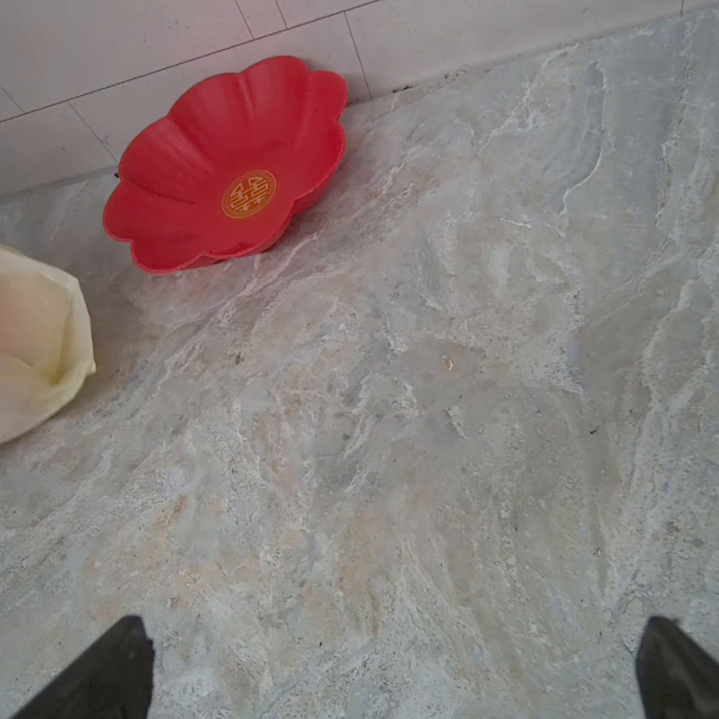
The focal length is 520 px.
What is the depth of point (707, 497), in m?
0.293
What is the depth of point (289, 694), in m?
0.307
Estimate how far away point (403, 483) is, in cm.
34.7
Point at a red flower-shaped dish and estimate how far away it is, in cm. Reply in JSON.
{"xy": [233, 163], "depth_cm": 55.6}
